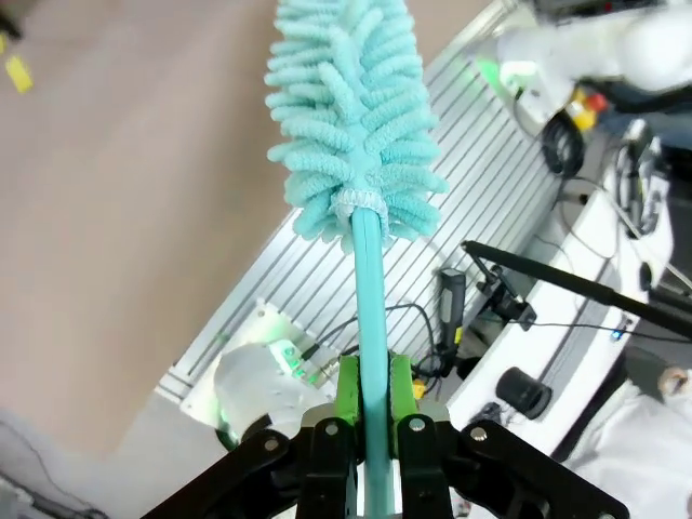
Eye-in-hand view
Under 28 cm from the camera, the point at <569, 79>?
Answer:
No
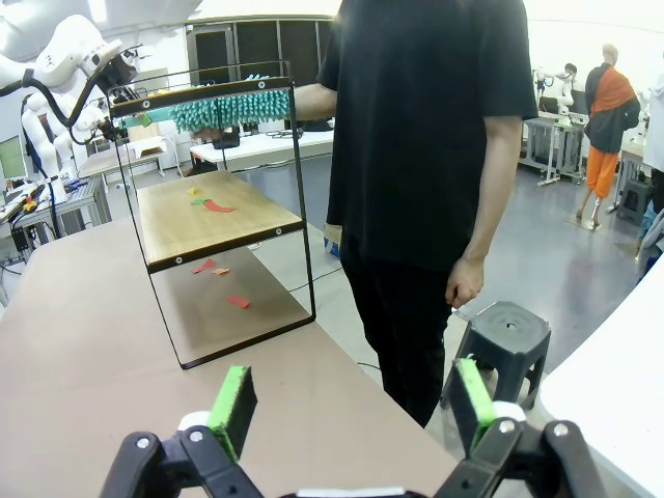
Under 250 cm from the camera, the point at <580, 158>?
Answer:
No
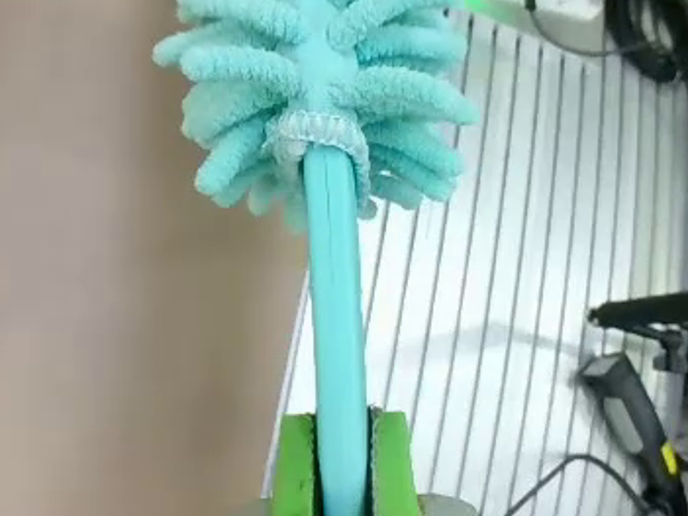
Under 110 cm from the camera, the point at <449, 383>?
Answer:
Yes
